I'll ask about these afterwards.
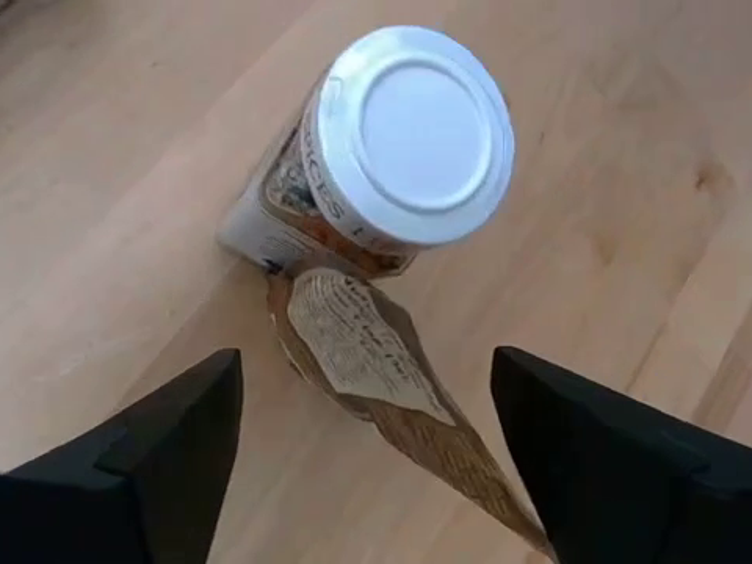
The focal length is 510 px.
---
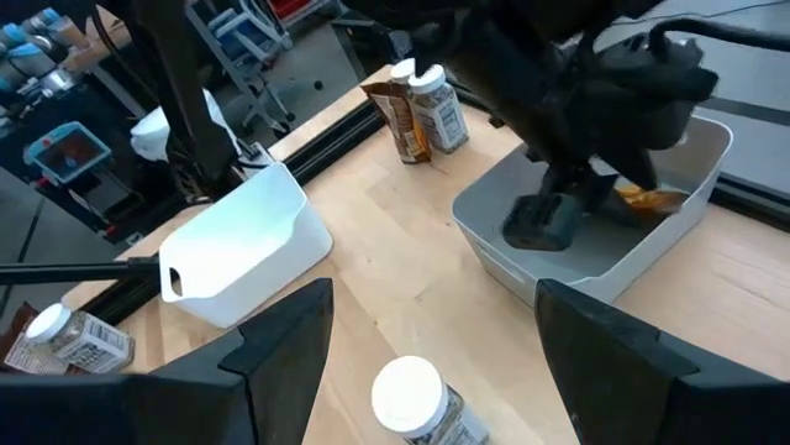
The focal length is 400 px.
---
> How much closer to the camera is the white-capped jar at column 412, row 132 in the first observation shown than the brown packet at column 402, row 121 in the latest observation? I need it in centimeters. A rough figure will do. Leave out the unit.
41
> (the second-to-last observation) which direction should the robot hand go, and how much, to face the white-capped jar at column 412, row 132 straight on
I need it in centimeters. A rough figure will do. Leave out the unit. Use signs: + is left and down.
-1, -5
